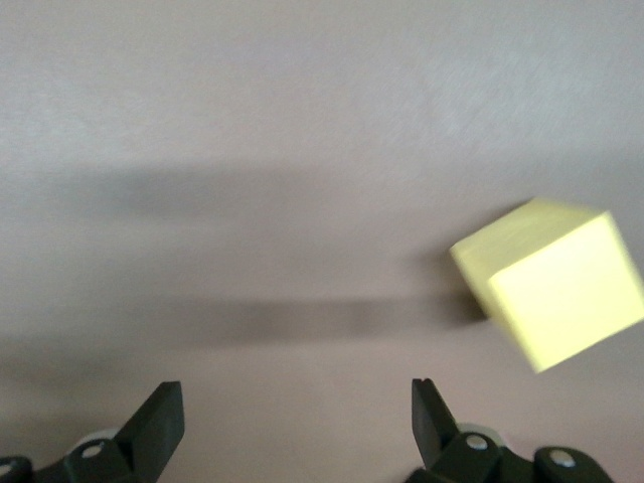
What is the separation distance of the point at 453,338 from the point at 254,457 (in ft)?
0.554

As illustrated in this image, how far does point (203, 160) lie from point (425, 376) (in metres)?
0.203

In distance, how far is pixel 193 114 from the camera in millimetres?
227

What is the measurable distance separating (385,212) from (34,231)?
22.3cm

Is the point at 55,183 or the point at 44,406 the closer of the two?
the point at 55,183

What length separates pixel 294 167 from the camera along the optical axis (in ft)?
0.768

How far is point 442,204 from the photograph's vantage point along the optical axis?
238mm

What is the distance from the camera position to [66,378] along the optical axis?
27.2 centimetres

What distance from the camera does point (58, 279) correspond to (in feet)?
0.832

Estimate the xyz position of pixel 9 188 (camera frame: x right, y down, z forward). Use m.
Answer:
(-0.195, -0.034, 0.239)

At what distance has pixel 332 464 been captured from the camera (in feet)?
0.938

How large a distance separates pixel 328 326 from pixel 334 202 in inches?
3.25

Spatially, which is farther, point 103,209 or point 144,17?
point 103,209

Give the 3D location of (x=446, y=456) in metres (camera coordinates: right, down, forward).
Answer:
(0.031, 0.054, 0.098)

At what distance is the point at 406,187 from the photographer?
0.774 feet

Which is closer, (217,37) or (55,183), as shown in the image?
(217,37)

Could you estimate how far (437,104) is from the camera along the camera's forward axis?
0.735 feet
